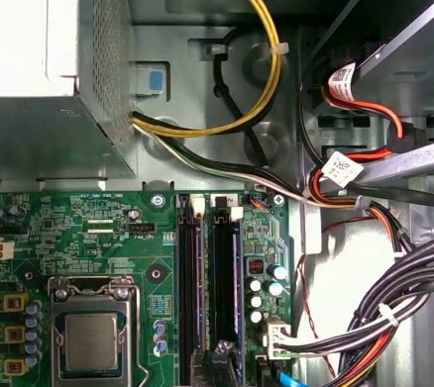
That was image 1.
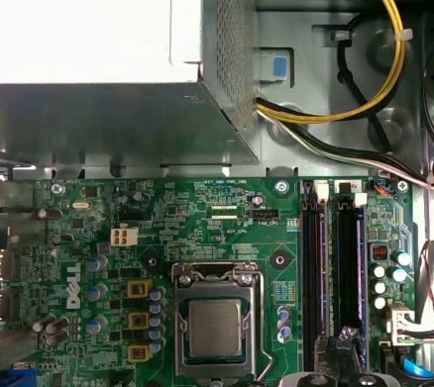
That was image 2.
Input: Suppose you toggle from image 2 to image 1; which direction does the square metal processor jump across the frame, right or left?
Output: left
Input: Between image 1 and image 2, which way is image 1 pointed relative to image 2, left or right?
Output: right
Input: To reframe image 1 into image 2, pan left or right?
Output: left
